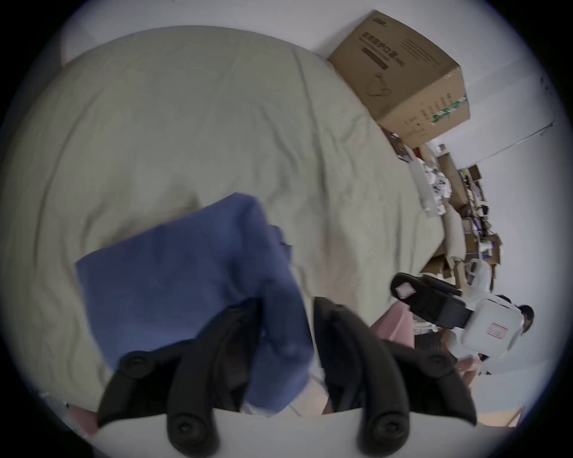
Query: Estimate, in the real 3D scene, the distance from the point at (364, 234) to the point at (387, 175).
[A] 38 cm
[B] 26 cm
Result: [B] 26 cm
Query: Am I right that the point at (335, 116) is closer to the camera than the point at (364, 234), or not?
[A] No
[B] Yes
Result: [A] No
Query: How distant is the point at (335, 116) from the point at (195, 165)?
[A] 264 cm
[B] 74 cm
[C] 39 cm
[D] 139 cm
Result: [C] 39 cm
Query: Farther one, the point at (364, 193) or the point at (204, 168)?
[A] the point at (364, 193)
[B] the point at (204, 168)
Result: [A] the point at (364, 193)
Query: Could you work out the distance between the point at (204, 168) and the point at (364, 193)?
[A] 32 cm
[B] 19 cm
Result: [A] 32 cm
Query: Looking at this photo, is the point at (387, 175) or the point at (195, 165) farther from where the picture was taken?
[A] the point at (387, 175)
[B] the point at (195, 165)
Result: [A] the point at (387, 175)
Query: So how far away from us is the point at (354, 192) in this picture?
[A] 33 cm
[B] 50 cm
[C] 116 cm
[D] 76 cm
Result: [A] 33 cm
